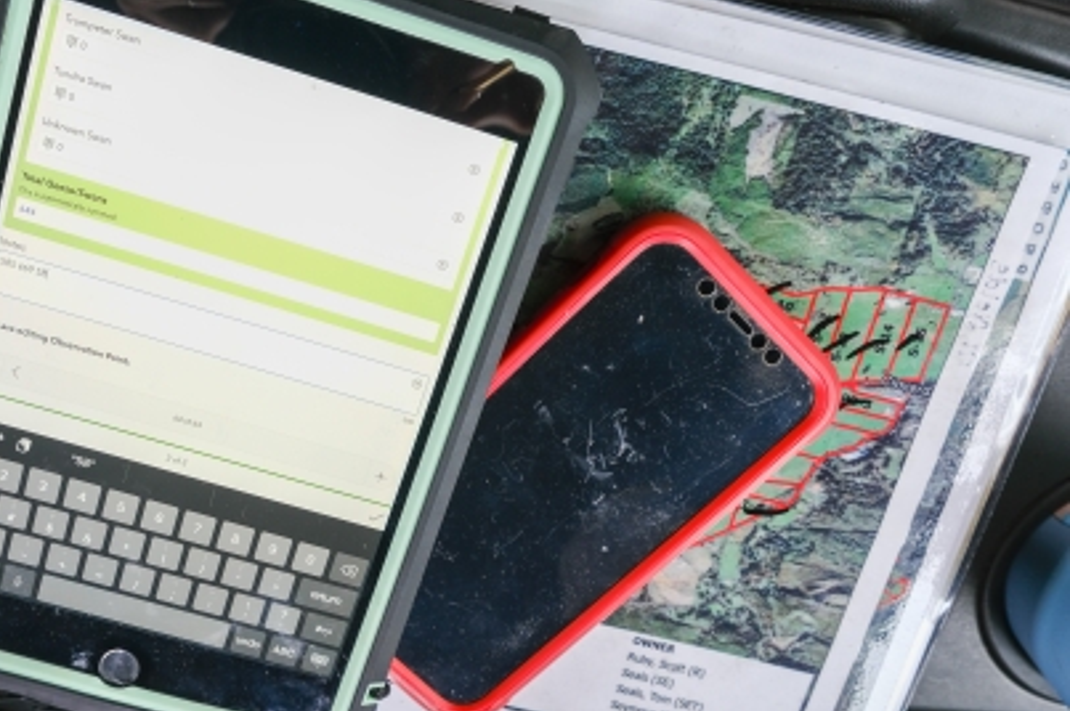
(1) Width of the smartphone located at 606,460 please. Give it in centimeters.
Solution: ~7.3 cm
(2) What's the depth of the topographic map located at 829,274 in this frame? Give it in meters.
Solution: ~0.602 m
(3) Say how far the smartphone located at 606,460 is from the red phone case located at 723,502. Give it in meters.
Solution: ~0.036 m
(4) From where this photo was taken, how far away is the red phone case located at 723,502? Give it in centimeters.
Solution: ~59.9 cm
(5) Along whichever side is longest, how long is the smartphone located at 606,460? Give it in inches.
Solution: ~6.0 in
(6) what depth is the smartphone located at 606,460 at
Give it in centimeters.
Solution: ~59.9 cm
